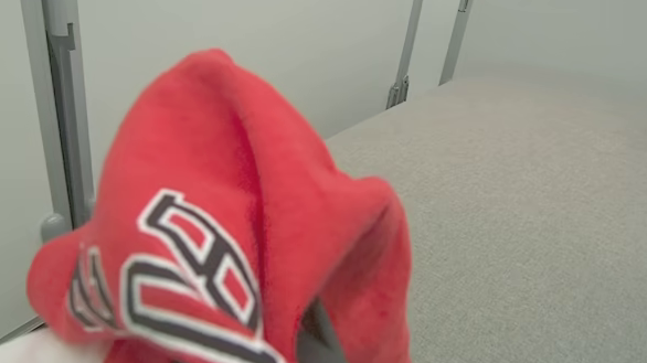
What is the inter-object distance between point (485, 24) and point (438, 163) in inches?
32.17

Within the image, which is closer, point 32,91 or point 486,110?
point 32,91

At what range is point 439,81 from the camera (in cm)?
153.8

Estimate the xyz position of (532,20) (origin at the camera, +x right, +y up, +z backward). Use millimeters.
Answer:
(492, 379, -1356)

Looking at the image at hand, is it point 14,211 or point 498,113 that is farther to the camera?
point 498,113

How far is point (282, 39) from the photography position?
1.06 m

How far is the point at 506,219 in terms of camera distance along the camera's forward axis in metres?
0.62

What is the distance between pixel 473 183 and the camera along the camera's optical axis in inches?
27.05

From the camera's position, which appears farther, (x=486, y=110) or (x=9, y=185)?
(x=486, y=110)

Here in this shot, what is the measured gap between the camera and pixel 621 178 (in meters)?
0.79

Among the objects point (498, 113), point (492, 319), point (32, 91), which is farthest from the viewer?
point (498, 113)

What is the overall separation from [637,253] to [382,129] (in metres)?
0.40

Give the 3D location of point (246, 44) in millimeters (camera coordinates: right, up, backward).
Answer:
(-138, 244, -978)

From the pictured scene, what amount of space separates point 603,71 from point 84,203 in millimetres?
1172

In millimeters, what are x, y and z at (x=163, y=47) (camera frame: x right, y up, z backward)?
(-242, 203, -817)

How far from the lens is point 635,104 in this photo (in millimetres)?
1178

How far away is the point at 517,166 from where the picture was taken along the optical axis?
29.54 inches

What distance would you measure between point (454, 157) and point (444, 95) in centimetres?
36.7

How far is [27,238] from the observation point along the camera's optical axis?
71.7cm

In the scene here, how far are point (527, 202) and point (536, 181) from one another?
66 millimetres

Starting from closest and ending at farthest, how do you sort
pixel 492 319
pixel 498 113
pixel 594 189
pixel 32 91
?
pixel 492 319 < pixel 32 91 < pixel 594 189 < pixel 498 113

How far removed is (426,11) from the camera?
1.46 meters

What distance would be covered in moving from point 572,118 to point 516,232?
47.4 centimetres
